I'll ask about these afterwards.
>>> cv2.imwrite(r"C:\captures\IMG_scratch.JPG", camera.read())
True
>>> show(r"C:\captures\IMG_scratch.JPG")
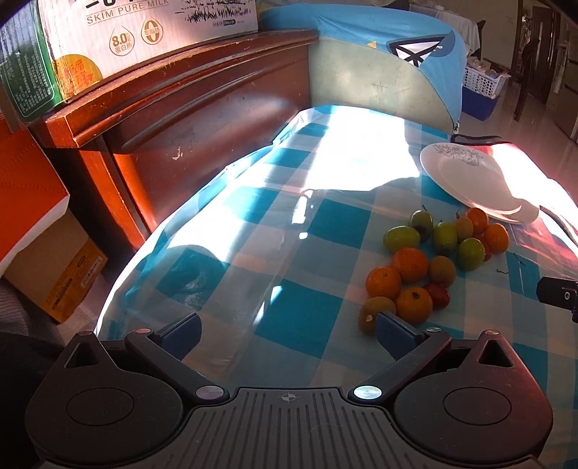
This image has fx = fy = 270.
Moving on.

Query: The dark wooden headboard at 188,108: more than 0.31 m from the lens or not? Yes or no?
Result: No.
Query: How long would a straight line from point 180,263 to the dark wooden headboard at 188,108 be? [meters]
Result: 0.159
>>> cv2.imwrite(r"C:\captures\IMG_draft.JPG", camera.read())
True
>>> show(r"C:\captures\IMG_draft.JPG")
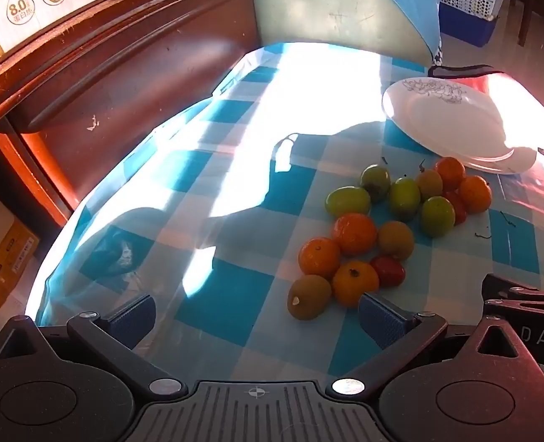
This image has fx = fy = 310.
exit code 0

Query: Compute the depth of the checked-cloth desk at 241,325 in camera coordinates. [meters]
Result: 0.203
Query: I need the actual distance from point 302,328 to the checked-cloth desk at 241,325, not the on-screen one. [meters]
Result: 0.042
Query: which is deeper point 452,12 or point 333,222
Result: point 452,12
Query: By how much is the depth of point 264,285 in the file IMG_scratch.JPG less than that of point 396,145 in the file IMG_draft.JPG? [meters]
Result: 0.067
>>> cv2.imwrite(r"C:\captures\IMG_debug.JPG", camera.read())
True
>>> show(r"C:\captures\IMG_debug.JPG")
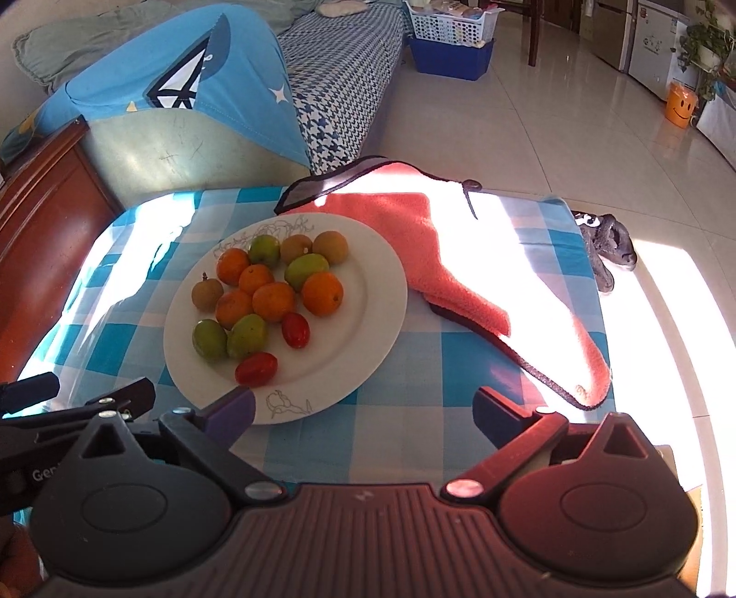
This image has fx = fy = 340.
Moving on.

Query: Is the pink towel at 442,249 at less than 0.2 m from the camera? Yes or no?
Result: No.
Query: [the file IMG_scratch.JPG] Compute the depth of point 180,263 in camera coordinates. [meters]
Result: 0.254
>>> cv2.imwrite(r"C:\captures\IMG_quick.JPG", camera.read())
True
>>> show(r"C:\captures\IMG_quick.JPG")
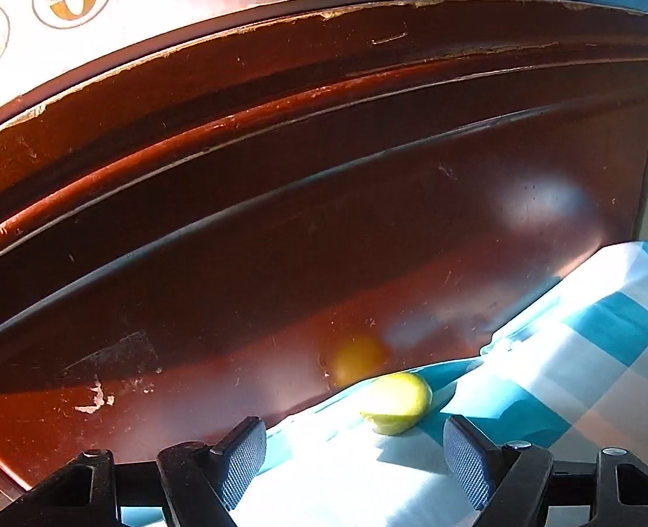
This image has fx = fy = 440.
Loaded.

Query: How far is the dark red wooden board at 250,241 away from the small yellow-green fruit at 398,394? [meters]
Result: 0.104
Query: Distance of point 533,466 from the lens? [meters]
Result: 0.083
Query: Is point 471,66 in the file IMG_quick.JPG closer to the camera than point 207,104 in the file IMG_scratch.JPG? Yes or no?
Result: Yes.
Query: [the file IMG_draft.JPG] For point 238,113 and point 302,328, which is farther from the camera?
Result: point 238,113
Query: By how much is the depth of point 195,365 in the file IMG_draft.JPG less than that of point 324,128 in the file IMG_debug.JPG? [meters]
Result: 0.235
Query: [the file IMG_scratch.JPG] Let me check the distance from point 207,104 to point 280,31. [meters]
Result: 0.246
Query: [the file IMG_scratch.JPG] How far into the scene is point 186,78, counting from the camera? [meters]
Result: 0.199
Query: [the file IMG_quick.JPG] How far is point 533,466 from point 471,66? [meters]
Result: 0.127
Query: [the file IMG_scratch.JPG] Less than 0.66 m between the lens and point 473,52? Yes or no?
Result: No.
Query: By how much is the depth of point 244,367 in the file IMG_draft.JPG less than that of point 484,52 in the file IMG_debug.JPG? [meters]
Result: 1.022
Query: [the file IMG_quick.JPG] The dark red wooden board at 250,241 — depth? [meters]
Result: 0.143
